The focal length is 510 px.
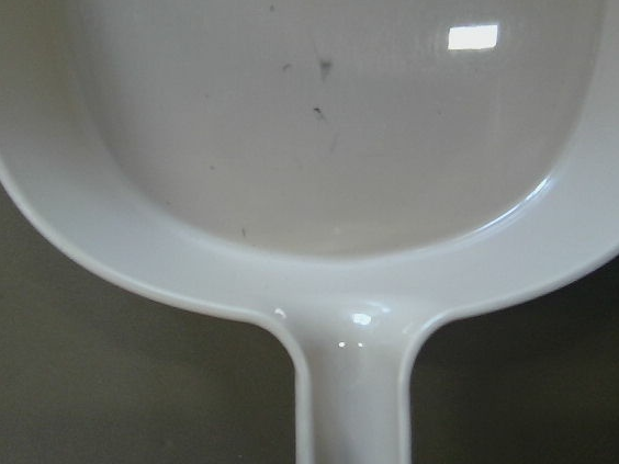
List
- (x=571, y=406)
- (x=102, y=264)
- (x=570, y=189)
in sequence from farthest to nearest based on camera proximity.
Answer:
(x=571, y=406) > (x=570, y=189) > (x=102, y=264)

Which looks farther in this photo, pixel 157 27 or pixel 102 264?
pixel 157 27

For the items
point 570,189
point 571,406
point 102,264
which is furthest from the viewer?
point 571,406

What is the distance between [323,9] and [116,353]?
0.503ft

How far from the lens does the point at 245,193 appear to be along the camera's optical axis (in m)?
0.19

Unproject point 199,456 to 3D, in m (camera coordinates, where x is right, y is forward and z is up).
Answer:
(-0.045, 0.207, -0.092)

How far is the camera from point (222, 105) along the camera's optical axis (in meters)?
0.19

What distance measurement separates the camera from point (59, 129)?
17.9 cm

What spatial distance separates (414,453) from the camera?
20.6cm

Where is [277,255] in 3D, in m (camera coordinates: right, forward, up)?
(-0.012, 0.188, -0.009)

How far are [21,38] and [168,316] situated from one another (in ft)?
0.36

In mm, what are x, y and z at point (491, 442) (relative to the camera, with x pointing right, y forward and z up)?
(74, 206, -86)

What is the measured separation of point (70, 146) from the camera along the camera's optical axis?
18.0 centimetres

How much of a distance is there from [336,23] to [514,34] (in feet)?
0.21

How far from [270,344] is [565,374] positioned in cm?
12.0

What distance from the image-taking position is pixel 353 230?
0.619 ft

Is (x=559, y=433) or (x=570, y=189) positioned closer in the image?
(x=570, y=189)

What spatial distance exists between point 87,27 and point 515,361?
0.21m

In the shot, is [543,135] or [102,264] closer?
[102,264]

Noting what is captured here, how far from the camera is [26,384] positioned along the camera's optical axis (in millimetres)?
204

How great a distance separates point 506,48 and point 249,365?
0.506 ft

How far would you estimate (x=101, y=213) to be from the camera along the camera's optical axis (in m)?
0.17

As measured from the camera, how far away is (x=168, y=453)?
0.21 metres
